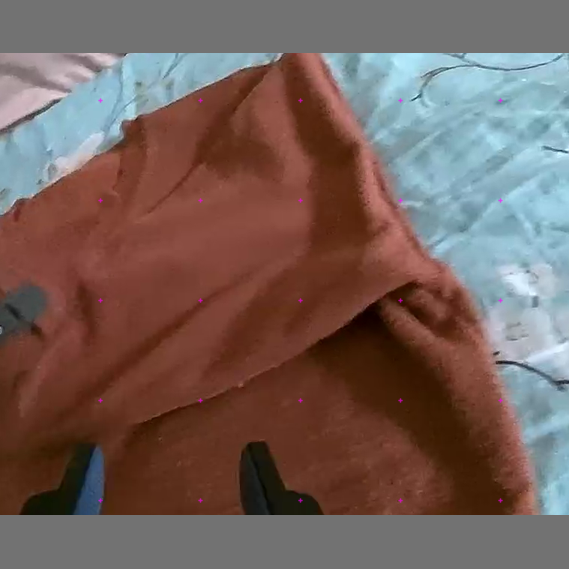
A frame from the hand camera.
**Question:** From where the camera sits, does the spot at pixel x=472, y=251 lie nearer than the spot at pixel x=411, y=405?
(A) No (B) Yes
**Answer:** (A) No

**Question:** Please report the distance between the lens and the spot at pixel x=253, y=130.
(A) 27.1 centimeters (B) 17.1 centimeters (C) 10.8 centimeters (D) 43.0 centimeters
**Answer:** (A) 27.1 centimeters

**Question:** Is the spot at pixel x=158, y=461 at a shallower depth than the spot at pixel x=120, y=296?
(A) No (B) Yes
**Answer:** (B) Yes

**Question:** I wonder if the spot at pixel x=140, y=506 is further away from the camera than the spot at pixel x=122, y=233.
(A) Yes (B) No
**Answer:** (B) No

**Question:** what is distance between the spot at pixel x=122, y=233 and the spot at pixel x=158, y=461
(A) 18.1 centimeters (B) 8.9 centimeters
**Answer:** (A) 18.1 centimeters

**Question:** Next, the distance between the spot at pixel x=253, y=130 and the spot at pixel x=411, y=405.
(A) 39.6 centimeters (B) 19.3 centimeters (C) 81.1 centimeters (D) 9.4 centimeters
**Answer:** (B) 19.3 centimeters

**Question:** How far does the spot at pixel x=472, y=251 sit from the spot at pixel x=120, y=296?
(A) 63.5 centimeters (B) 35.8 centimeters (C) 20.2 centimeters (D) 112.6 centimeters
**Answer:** (C) 20.2 centimeters

